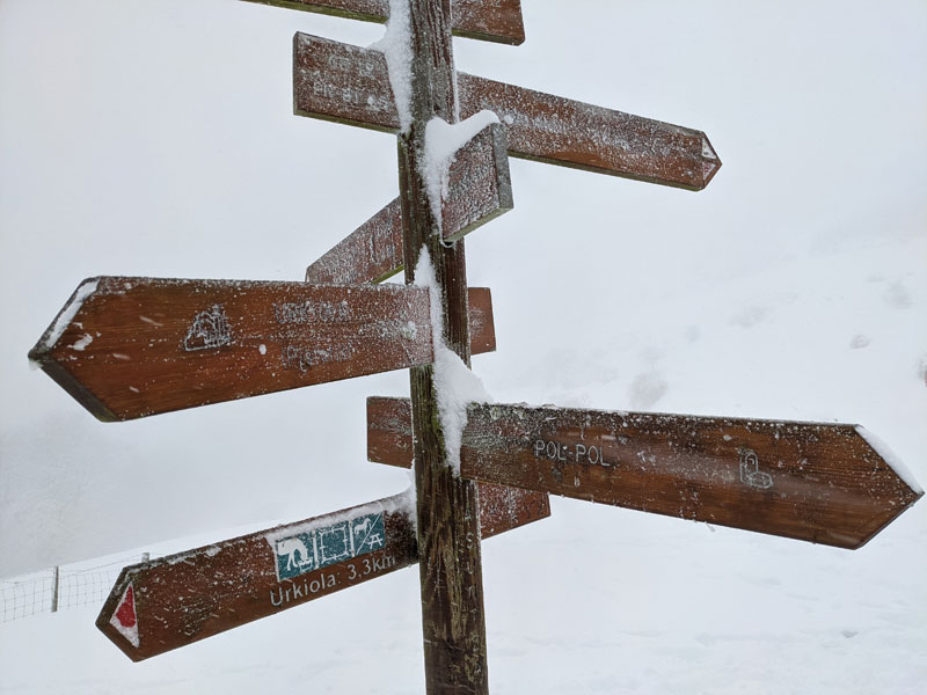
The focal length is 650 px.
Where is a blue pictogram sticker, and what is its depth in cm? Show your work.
Pixel: (328, 544)
Endpoints: (277, 562), (384, 527)
Size in the image = sqrt((384 - 277)^2 + (562 - 527)^2) = 113 px
Real size ≈ 20.0 cm
Depth = focal length * real size / size in the image = 650 * 20.0 / 113 = 115.0 cm
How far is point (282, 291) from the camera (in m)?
0.92
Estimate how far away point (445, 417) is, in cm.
124.2
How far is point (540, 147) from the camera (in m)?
1.37
